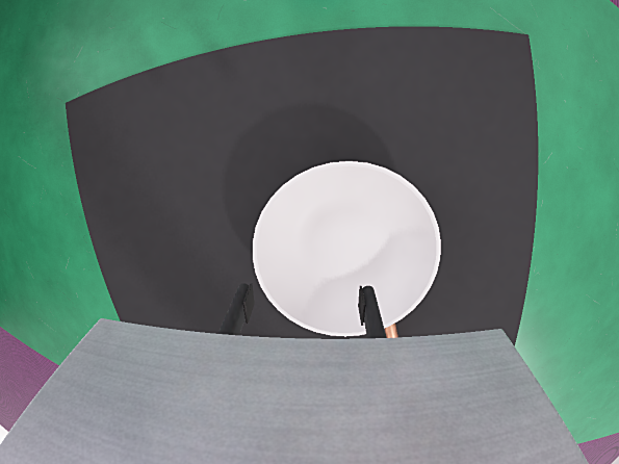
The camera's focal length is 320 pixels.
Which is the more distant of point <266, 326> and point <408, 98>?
point <266, 326>
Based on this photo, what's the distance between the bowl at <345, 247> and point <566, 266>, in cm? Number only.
21.9
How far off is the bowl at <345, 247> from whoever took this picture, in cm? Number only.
23.4
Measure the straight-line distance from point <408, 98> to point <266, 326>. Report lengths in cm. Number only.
21.5
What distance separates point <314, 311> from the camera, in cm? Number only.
23.3
